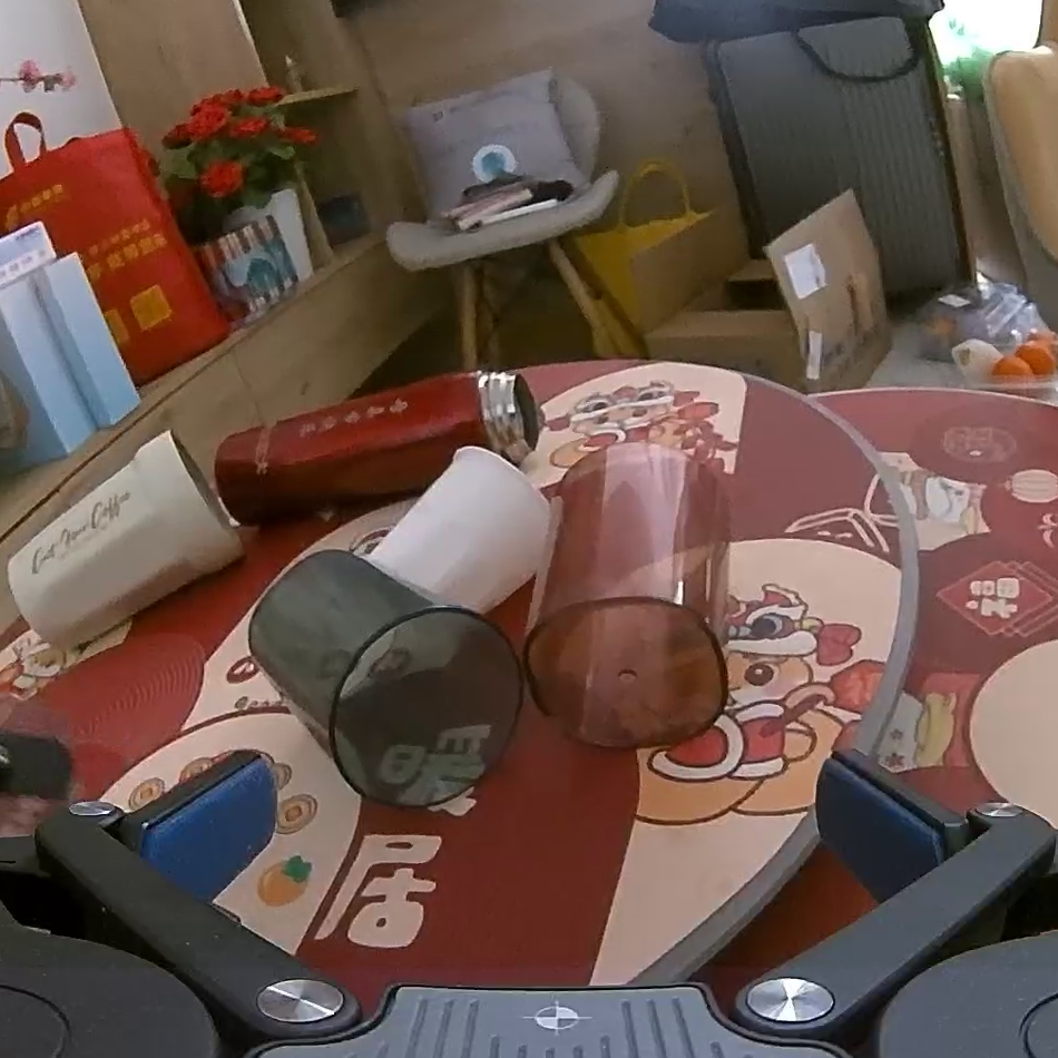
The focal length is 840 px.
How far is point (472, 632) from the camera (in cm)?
25.7
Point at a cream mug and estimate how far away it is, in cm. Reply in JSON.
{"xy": [124, 550], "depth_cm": 42.8}
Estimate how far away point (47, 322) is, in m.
0.899
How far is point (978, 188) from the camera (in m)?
1.567
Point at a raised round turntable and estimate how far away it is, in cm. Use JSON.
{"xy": [887, 586], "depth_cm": 29.6}
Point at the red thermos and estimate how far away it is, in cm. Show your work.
Position in the image: (374, 450)
Edge pixels: (364, 396), (393, 500)
Span in pixels = sqrt((393 - 364)**2 + (500 - 396)**2) = 108 px
Physical span ~ 6.3 cm
Distance = focal length * physical span / span in pixels = 840 * 6.3 / 108 = 49.0 cm
